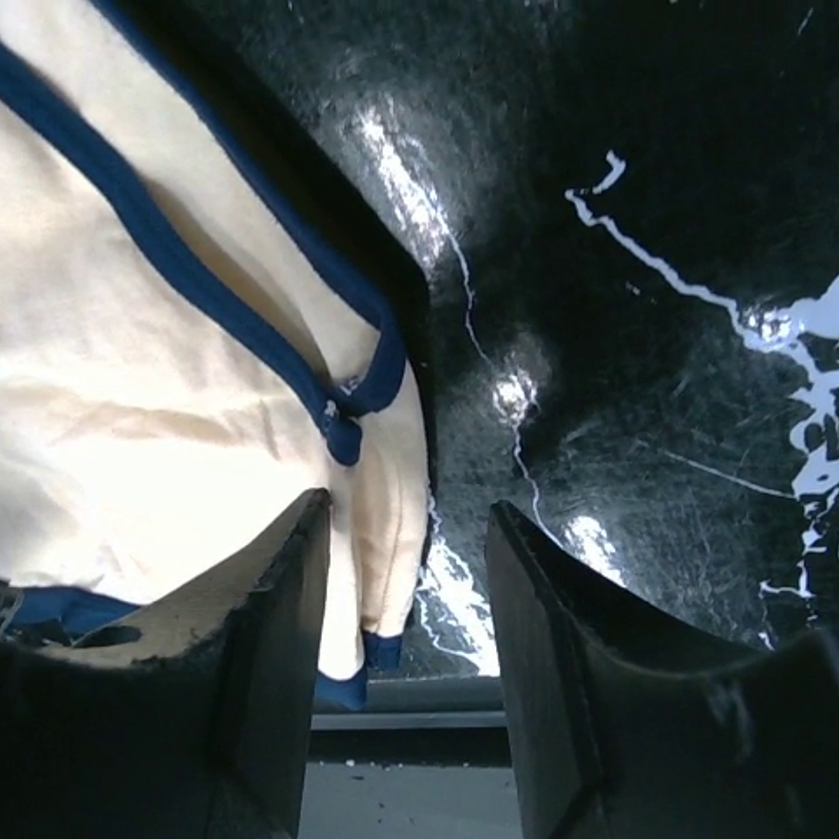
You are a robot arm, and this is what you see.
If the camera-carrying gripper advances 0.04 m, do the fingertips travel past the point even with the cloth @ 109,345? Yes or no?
Yes.
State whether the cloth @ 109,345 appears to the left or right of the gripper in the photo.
left
